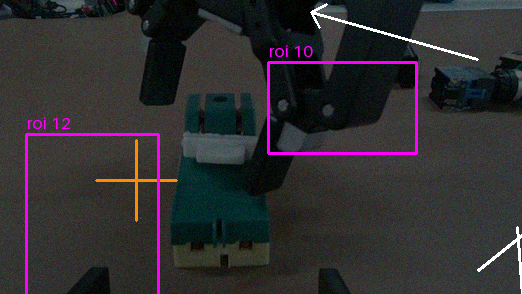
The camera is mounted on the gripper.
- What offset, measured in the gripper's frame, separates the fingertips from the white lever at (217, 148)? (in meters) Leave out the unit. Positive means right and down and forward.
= 0.001, -0.065, 0.013
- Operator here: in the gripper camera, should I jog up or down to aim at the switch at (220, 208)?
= up
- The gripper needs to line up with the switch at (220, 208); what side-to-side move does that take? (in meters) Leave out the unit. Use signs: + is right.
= 0.003
